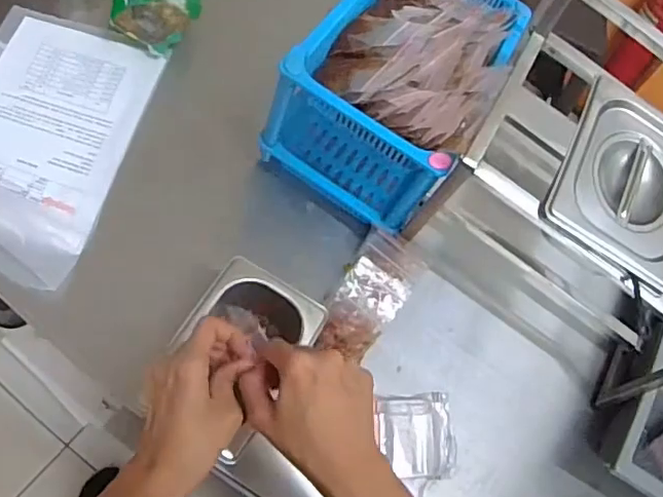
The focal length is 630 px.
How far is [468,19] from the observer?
0.70 metres

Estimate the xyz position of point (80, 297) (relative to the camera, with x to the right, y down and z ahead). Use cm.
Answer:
(-27.5, 6.2, 66.8)

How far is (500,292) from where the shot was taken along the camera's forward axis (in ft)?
2.79

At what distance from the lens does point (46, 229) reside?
2.069 feet

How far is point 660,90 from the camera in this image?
64.40 inches

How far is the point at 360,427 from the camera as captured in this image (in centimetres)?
42.0

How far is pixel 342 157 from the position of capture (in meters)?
0.79

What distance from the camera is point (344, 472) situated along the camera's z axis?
40.6 centimetres

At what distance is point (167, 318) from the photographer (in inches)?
26.98

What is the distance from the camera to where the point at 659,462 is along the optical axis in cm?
68.3
